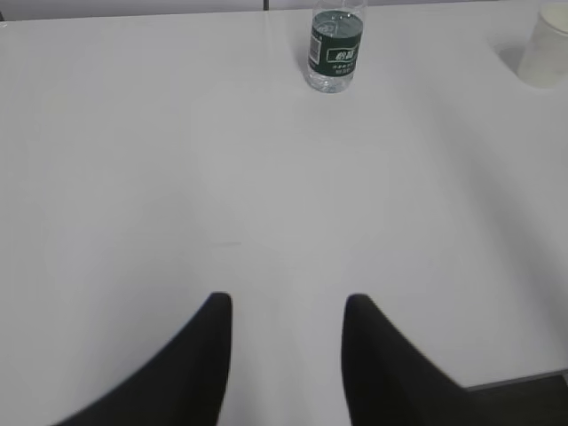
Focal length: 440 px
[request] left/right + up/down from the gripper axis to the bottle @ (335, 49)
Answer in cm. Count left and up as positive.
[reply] -5.4, 5.1
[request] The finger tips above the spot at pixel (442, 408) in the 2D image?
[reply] yes
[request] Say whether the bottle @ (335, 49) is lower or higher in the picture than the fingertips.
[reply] higher
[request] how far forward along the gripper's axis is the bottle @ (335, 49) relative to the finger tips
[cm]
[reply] 44.0
